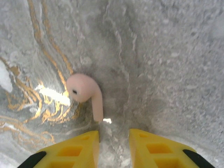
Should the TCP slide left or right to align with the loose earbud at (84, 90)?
left
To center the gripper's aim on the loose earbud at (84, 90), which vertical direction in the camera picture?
up
